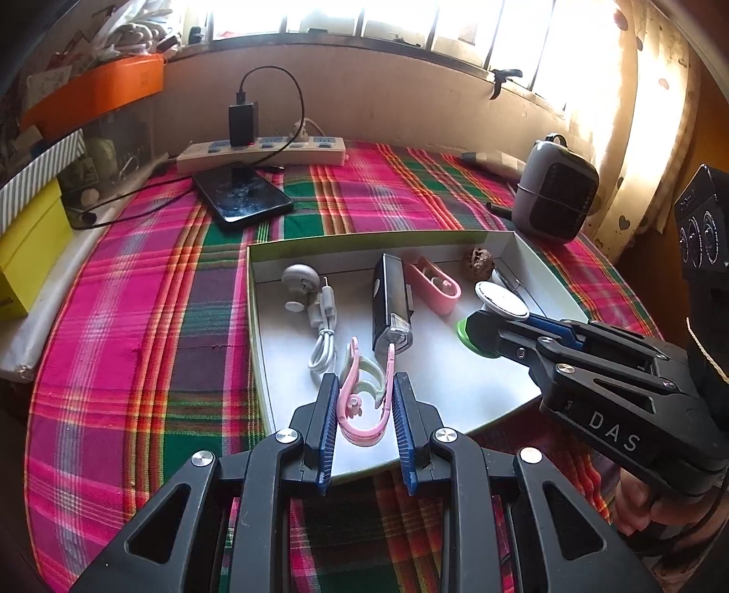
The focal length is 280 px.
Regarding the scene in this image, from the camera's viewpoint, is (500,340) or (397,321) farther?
(397,321)

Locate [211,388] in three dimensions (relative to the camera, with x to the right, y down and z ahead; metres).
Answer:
(-0.087, 0.045, 0.140)

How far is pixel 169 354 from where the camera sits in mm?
146

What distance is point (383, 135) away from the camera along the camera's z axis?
1.596 ft

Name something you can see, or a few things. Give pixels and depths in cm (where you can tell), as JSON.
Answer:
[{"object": "pink case", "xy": [433, 285], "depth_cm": 19.4}, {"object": "pink clip", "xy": [362, 437], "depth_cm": 10.2}, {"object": "white cable", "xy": [324, 338]}, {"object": "shallow white box", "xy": [378, 240], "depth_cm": 20.1}, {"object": "black lamp", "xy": [392, 301], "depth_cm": 16.4}, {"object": "power strip", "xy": [260, 153], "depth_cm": 32.3}]

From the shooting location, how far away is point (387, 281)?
174 mm

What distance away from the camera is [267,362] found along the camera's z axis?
154 mm

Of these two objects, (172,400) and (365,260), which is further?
(365,260)

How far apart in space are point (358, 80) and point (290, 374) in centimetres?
52.2

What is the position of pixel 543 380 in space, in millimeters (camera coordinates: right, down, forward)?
(65, 25, 84)

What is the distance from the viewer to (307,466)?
0.071m

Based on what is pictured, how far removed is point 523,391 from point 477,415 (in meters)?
0.044

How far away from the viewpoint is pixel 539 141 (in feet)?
0.831

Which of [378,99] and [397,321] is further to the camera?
[378,99]

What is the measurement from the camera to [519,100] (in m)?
0.434

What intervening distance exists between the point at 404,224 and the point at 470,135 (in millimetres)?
425

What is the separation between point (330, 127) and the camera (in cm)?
45.5

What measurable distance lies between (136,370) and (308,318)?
0.408 ft
